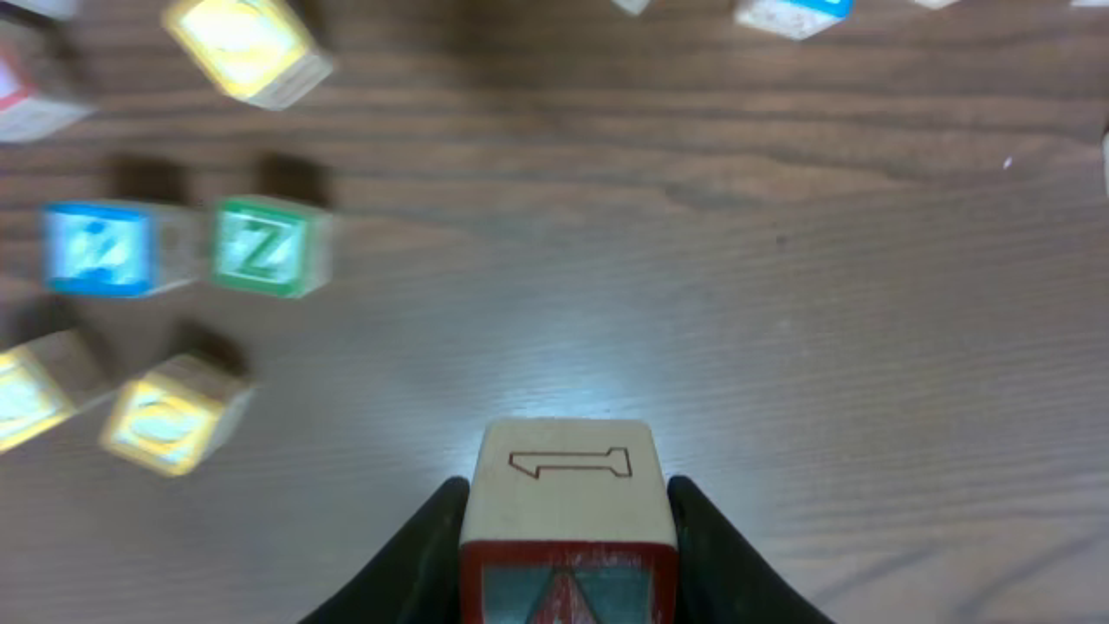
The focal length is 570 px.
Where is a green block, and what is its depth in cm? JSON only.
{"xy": [271, 253], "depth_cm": 19.2}
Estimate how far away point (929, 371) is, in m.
0.256
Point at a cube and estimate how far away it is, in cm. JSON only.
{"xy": [245, 37], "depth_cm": 17.6}
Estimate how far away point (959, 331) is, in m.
0.252
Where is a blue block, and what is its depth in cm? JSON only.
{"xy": [101, 266], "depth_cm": 18.8}
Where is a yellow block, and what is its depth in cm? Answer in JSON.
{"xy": [163, 422], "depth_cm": 20.2}
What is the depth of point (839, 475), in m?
0.264
